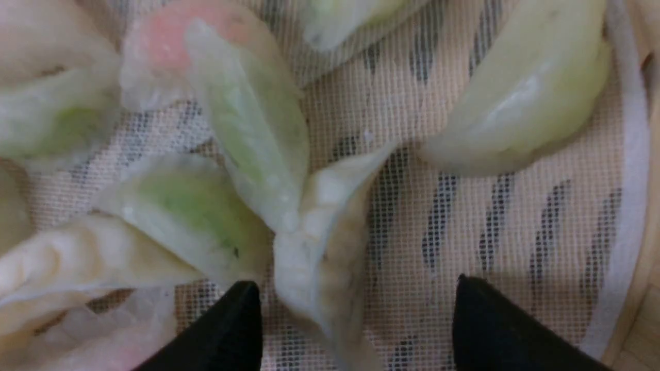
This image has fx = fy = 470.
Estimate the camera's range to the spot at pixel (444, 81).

Approx. 118 mm

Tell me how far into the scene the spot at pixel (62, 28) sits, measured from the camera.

Approx. 117 mm

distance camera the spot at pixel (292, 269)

Approx. 103 mm

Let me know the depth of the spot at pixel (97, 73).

Approx. 119 mm

